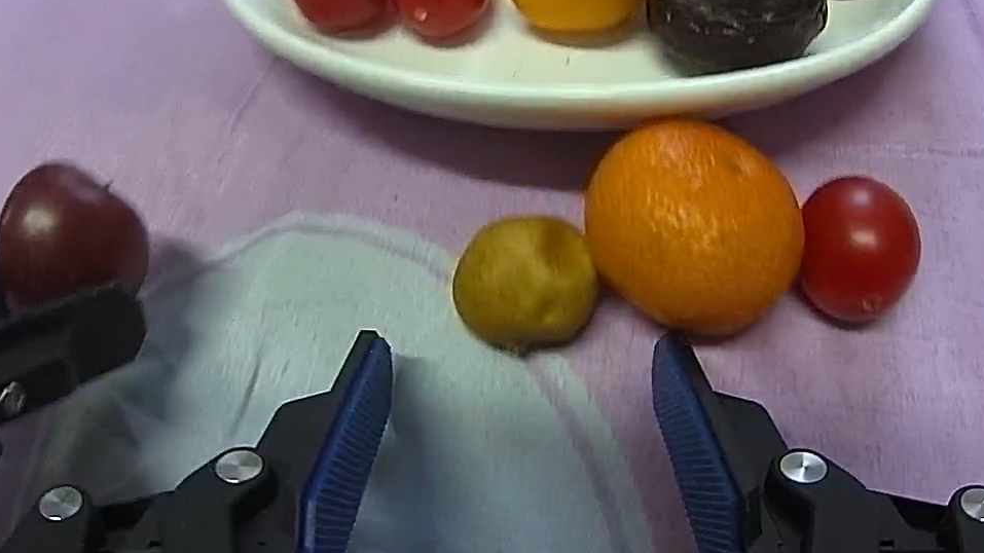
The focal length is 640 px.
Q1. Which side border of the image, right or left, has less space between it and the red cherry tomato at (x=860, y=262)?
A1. Right.

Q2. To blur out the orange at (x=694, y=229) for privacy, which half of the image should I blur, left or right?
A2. Right.

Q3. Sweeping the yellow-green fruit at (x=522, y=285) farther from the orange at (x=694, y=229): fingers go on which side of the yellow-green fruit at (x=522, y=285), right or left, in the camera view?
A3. Right.

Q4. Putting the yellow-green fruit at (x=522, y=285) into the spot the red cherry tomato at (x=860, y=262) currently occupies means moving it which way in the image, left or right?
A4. Right.

